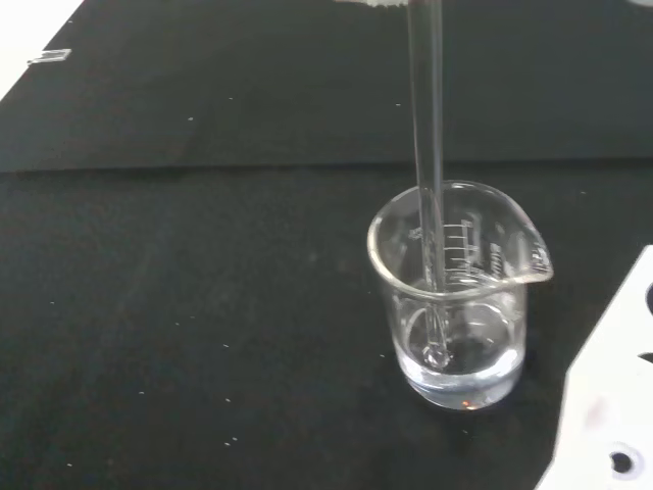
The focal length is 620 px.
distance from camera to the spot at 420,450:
30 cm
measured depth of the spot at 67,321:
41 cm
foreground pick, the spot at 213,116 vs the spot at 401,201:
the spot at 401,201
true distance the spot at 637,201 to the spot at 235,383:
26 cm
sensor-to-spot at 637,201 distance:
38 cm
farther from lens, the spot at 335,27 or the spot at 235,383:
the spot at 335,27
